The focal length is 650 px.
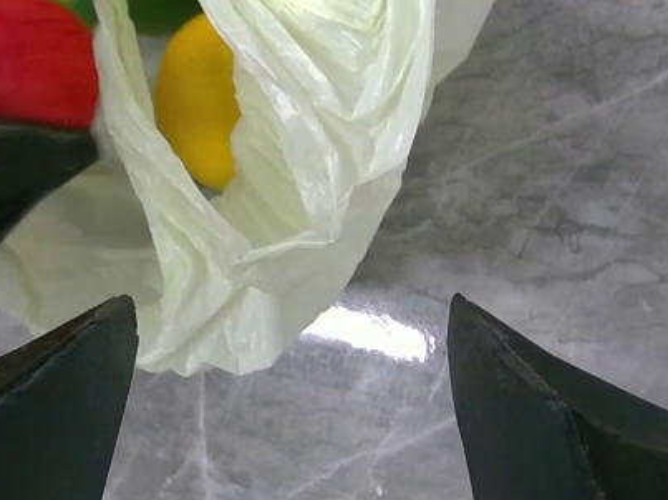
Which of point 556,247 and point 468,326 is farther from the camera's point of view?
point 556,247

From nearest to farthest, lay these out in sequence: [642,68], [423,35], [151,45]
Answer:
[423,35], [642,68], [151,45]

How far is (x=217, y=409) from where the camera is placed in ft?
1.033

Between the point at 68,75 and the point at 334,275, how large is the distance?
10.1cm

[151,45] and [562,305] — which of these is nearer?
[562,305]

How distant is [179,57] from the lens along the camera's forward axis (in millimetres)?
246

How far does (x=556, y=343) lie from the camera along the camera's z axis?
0.257 meters

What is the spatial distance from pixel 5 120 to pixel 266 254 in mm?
95

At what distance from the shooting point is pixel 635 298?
24.5cm

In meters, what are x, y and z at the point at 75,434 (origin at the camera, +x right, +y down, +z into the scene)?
(-0.045, 0.032, 0.113)

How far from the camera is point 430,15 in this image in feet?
0.434

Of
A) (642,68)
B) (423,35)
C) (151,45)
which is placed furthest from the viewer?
(151,45)

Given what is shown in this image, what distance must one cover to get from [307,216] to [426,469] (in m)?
0.160

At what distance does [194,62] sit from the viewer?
0.794ft

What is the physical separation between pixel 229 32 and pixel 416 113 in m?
0.048

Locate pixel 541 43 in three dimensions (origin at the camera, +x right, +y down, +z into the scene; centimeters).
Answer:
(8.0, -7.9, 25.1)

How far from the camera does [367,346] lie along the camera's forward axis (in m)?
0.285

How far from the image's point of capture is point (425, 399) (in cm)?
27.7

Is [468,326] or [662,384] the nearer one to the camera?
[468,326]

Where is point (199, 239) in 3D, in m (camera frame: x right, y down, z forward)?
(-0.039, -0.003, 0.187)

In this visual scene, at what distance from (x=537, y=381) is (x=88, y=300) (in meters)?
0.204

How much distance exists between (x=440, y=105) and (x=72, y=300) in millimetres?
167

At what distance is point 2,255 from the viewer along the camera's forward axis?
254 millimetres
